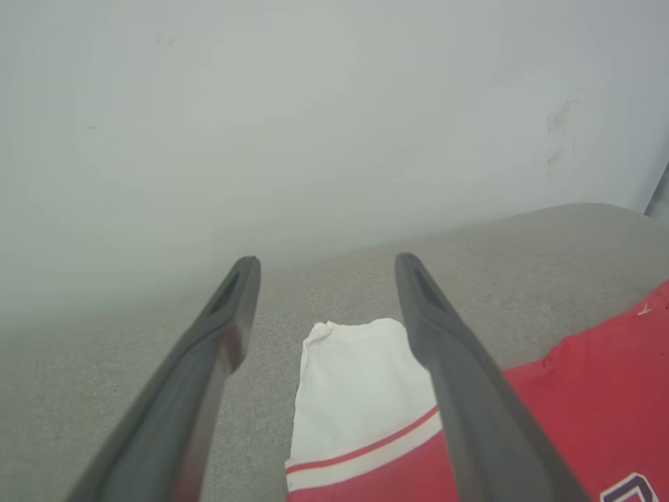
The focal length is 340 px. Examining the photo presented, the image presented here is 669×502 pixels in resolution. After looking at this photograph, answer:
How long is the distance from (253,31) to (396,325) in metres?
0.402

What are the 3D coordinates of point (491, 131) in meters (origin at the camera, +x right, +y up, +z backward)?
(0.301, 0.230, -0.634)

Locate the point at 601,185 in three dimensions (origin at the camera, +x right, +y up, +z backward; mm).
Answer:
(688, 168, -839)

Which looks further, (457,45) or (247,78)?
(457,45)

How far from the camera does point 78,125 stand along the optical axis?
41.5 centimetres

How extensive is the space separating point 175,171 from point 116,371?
284mm

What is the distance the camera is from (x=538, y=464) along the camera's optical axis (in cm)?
5.1

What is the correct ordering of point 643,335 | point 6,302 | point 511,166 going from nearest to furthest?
point 643,335 < point 6,302 < point 511,166

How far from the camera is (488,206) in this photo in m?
0.728

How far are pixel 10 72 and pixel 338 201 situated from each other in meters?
0.449

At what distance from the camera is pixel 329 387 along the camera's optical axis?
27.1 centimetres

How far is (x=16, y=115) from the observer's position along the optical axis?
1.275 ft

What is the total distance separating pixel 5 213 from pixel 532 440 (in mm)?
600

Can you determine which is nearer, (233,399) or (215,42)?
(233,399)

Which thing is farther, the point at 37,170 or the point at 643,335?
the point at 37,170

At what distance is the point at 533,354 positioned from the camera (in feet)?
0.961

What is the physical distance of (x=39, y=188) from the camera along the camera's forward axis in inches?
17.11

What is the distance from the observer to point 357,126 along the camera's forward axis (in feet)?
1.764

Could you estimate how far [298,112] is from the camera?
19.54 inches

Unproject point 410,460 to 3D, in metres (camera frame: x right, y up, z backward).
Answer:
(0.050, -0.137, -0.225)

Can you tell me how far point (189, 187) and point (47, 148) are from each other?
0.170 metres

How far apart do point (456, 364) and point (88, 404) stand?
0.311m

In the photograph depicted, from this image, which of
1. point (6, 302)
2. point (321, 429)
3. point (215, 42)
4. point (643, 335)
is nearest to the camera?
point (321, 429)
